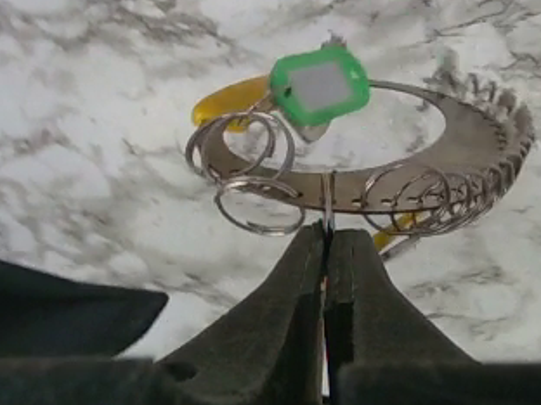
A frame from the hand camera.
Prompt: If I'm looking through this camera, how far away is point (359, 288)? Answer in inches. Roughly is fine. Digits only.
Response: 4

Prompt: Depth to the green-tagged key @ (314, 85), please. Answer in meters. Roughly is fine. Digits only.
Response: 0.18

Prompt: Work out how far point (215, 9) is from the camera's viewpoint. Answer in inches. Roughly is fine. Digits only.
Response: 18

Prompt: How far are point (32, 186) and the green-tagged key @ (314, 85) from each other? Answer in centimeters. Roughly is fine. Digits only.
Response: 51

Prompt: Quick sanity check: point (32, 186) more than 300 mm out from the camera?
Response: yes

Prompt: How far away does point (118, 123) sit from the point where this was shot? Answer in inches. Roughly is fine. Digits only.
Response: 22

